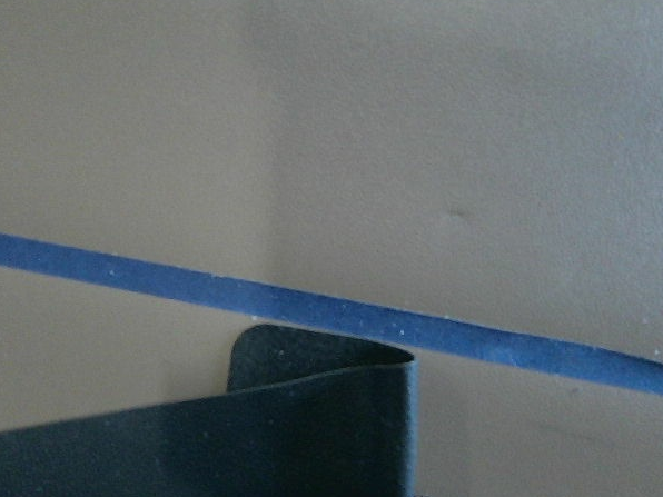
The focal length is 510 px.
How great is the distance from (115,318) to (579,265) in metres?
0.138

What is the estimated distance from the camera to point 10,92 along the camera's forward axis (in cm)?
15.8

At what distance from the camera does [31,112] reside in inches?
6.22

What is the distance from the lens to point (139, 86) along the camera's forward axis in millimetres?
154

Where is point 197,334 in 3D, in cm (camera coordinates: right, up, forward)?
(-4.1, -2.6, 15.6)

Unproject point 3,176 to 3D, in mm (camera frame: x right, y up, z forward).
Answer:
(-102, 22, 160)

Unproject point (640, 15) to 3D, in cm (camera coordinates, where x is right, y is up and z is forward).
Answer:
(8.3, 6.3, 13.8)

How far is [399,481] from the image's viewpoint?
14.4 cm

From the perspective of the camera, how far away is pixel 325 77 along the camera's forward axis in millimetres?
148

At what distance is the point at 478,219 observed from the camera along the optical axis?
0.478 feet

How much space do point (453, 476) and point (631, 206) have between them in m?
0.092

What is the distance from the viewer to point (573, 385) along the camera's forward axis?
0.475 ft

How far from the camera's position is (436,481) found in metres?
0.151

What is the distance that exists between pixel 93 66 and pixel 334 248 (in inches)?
3.57

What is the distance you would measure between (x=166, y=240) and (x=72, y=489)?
80 mm

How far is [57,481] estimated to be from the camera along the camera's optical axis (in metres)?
0.157

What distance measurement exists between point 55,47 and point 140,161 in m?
0.043

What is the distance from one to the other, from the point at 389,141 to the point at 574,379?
0.280 feet
